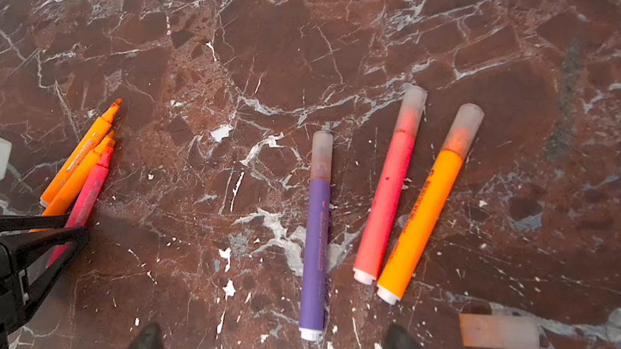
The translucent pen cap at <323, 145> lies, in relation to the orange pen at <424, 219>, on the left side of it in the image.
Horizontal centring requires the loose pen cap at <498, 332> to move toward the left.
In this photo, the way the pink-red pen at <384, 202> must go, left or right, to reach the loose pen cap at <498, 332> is right.
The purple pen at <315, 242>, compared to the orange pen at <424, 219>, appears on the left side in the image.
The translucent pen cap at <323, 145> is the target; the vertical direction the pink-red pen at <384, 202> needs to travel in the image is up.
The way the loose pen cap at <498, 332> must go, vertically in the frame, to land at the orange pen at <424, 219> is up.
